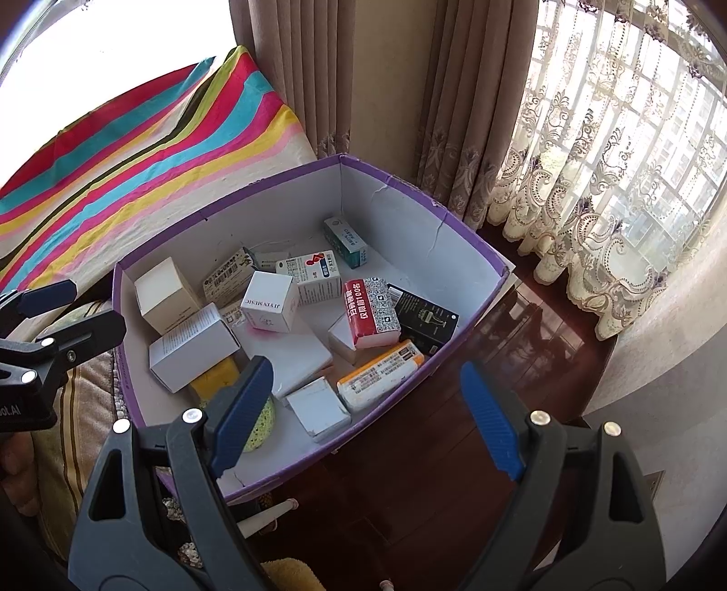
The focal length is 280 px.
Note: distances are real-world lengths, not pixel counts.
point-to-point distance pixel 493,67–pixel 152,285:
86.3 centimeters
pixel 508,398 depth estimate:
7.8 centimeters
pixel 425,396-pixel 181,408 closer to camera:
pixel 181,408
camera range to pixel 274,418:
23.0 centimeters
camera proximity pixel 152,285 vs pixel 482,130:
pixel 152,285
depth reading for pixel 493,67:
53.5 centimeters
range pixel 508,398 to pixel 181,408:
26.3 centimeters
